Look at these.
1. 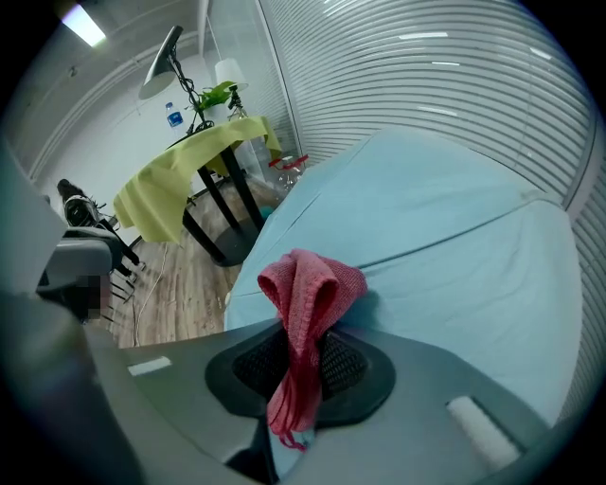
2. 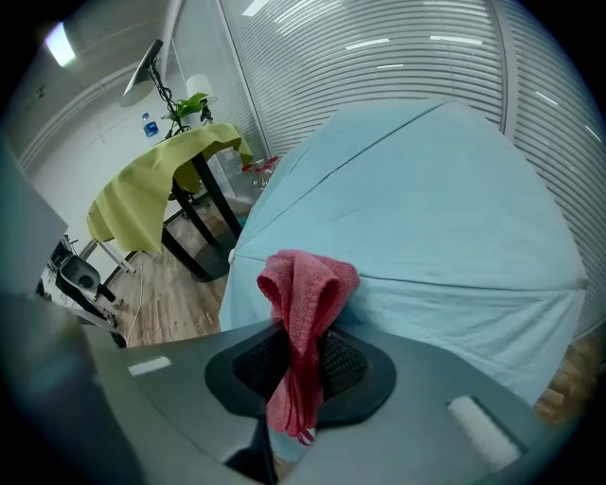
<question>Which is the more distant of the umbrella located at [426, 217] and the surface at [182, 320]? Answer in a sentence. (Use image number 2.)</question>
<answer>Checking the umbrella located at [426, 217] against the surface at [182, 320], the farther from the camera turns out to be the surface at [182, 320].</answer>
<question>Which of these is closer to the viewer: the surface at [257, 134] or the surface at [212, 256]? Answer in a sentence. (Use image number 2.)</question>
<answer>Of the surface at [212, 256] and the surface at [257, 134], the one nearer the lens is the surface at [257, 134].</answer>
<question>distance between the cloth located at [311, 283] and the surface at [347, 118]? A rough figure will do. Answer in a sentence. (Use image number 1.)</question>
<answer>The actual distance between the cloth located at [311, 283] and the surface at [347, 118] is close to 677 millimetres.</answer>
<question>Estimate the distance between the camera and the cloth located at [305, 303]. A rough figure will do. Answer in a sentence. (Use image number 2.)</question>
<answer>The cloth located at [305, 303] sits 82 millimetres from the camera.</answer>
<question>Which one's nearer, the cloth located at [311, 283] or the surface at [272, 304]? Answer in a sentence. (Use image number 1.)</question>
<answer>In the comparison between the cloth located at [311, 283] and the surface at [272, 304], the closer to the camera is the cloth located at [311, 283].</answer>
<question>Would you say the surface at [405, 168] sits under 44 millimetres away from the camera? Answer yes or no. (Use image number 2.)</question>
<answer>no</answer>
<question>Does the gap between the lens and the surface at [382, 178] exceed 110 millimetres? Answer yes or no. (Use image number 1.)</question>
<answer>yes</answer>
